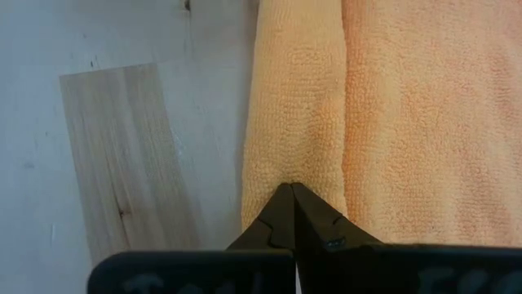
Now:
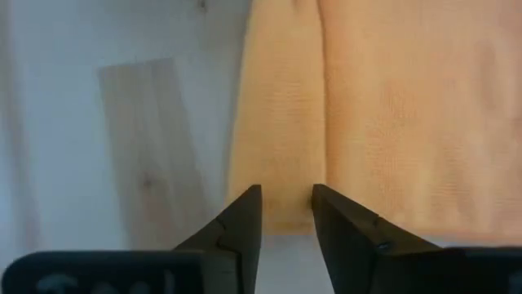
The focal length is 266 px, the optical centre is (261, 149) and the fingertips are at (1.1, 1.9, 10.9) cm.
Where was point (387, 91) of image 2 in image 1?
[408, 99]
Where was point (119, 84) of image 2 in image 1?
[88, 94]
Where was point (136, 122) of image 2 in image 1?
[109, 138]
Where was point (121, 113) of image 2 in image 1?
[89, 129]
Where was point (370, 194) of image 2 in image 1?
[395, 210]
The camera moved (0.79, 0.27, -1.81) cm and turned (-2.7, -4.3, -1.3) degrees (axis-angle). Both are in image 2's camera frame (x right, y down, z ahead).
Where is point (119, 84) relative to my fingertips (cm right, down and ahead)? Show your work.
In image 1: (88, 94)
Lens distortion: small
Corrected for the turn = (88, 94) rotated by (2.7, 4.3, 1.3) degrees = (115, 80)
Shift in x = 115 - 119 = -4 px, too small to triangulate
Depth by eye ≈ 12.8 cm
Right of the camera = (x - centre x) * depth / focal length = (119 - 261) * 12.8 / 266 = -6.8 cm
Down from the camera = (y - centre y) * depth / focal length = (84 - 149) * 12.8 / 266 = -3.1 cm
Offset = (right, down, depth) - fingertips = (-6.8, -3.1, 12.8) - (1.1, 1.9, 10.9) = (-7.9, -5.0, 1.9) cm
If I closed now, would that point be between the fingertips? no
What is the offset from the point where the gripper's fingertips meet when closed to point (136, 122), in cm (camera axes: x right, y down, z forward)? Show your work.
In image 1: (109, 138)
Lens distortion: small
Corrected for the turn = (109, 138) rotated by (2.7, 4.3, 1.3) degrees = (134, 123)
Shift in x = 134 - 136 = -2 px, too small to triangulate
Depth by eye ≈ 12.8 cm
Right of the camera = (x - centre x) * depth / focal length = (136 - 261) * 12.8 / 266 = -6.0 cm
Down from the camera = (y - centre y) * depth / focal length = (122 - 149) * 12.8 / 266 = -1.3 cm
Offset = (right, down, depth) - fingertips = (-6.0, -1.3, 12.8) - (1.1, 1.9, 10.9) = (-7.1, -3.2, 1.9) cm
If I closed now, would that point be between the fingertips? no
